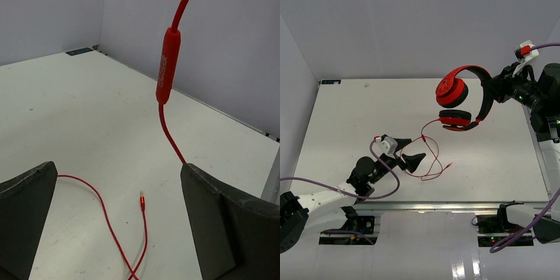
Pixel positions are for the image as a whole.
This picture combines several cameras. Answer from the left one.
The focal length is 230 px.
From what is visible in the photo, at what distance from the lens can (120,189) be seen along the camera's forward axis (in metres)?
0.391

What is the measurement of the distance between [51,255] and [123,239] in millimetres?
100

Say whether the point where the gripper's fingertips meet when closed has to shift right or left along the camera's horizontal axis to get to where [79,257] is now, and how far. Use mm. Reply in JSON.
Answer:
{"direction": "left", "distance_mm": 64}

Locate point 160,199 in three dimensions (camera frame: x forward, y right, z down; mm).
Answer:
(394, 34, 102)

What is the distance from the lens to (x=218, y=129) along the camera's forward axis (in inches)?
23.71

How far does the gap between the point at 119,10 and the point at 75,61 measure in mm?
246

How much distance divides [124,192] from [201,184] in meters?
0.291

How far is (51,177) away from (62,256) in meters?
0.201

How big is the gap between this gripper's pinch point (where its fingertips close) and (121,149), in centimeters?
31.8

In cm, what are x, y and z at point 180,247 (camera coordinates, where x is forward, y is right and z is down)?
(33.7, 5.9, 15.8)

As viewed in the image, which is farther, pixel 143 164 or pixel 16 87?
pixel 16 87

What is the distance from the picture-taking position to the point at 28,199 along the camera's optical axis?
0.350 feet

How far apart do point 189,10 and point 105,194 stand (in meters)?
0.577

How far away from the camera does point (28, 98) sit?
52.4cm

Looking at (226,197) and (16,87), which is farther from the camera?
(16,87)

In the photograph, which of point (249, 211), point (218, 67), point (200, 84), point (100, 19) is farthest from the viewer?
point (100, 19)

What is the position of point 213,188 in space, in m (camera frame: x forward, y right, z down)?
(0.099, 0.031, 0.021)

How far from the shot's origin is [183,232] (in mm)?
357

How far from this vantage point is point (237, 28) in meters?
0.617

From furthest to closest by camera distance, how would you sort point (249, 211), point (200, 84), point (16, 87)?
point (200, 84), point (16, 87), point (249, 211)

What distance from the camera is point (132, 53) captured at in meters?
0.827

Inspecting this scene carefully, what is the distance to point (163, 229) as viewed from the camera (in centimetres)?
35.2

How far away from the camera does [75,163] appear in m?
0.411

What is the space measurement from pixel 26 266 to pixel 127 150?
1.200 ft

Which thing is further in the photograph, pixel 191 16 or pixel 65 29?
pixel 65 29

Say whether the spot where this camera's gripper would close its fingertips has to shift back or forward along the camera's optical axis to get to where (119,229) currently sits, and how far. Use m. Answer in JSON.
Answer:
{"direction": "forward", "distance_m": 0.188}

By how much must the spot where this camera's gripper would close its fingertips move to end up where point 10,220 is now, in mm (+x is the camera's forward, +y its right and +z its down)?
(-58, -39, 15)
